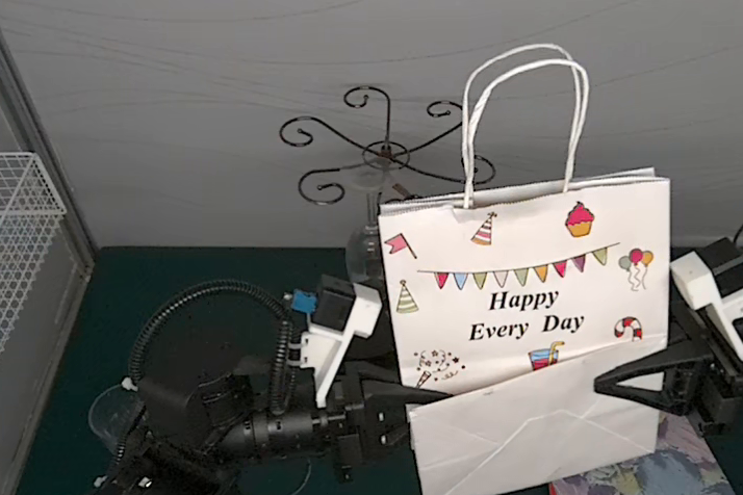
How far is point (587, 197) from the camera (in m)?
0.53
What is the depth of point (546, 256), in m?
0.55
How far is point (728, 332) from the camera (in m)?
0.57
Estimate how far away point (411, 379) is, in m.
0.60
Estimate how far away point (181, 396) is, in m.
0.50
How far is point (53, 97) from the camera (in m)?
1.04
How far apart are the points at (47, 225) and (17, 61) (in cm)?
34.5
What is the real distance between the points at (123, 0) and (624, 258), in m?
0.74
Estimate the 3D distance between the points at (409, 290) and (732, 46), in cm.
67.9
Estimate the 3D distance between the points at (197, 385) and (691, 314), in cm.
38.4
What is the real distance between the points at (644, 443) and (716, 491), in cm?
32.8
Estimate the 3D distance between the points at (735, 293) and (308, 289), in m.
0.31
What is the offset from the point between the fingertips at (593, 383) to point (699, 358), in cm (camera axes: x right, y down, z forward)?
7.8, -2.1, -1.7
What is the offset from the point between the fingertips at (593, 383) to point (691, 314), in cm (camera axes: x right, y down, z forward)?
8.0, -5.5, 0.7
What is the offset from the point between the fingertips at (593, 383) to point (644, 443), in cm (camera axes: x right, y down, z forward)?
5.8, 5.7, 5.9
